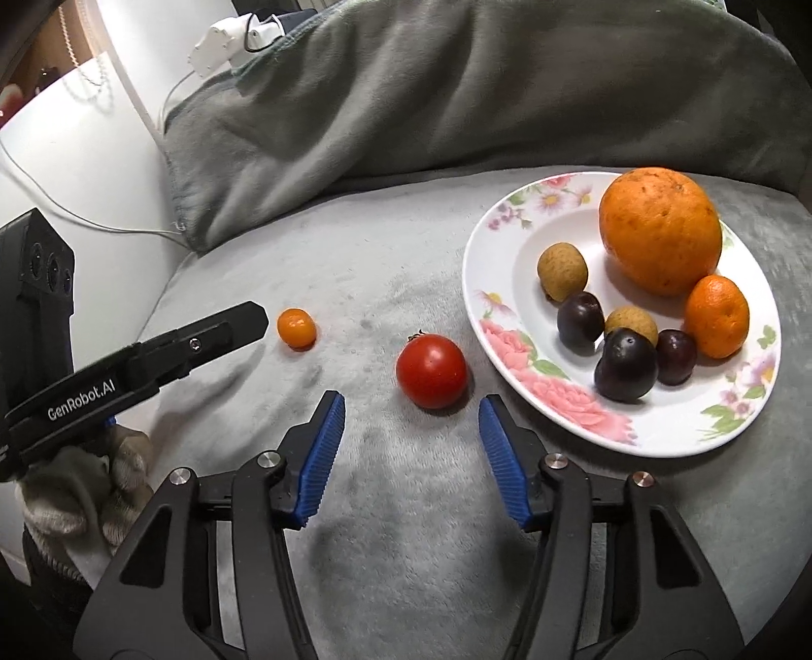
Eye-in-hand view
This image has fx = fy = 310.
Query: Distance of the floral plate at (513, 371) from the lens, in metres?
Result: ~0.11 m
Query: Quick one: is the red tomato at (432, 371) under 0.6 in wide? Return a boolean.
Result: false
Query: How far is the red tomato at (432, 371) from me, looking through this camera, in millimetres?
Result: ~126 mm
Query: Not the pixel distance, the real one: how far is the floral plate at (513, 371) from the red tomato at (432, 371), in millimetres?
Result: ~34 mm
